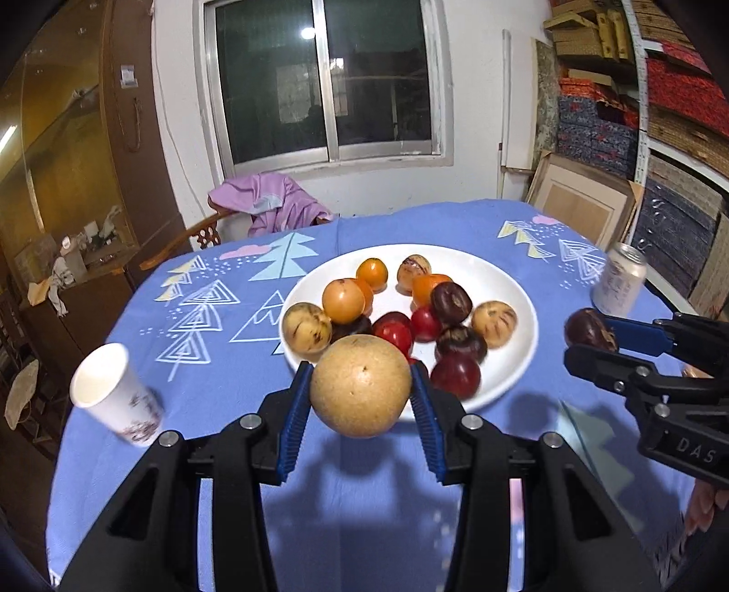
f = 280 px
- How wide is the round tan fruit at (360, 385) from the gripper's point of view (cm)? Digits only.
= 3.8
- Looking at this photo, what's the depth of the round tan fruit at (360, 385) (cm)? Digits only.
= 9.8
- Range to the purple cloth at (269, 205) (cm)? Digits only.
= 93.5
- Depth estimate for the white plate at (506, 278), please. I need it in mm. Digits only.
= 293
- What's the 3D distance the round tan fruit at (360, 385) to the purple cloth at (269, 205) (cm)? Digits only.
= 97.3
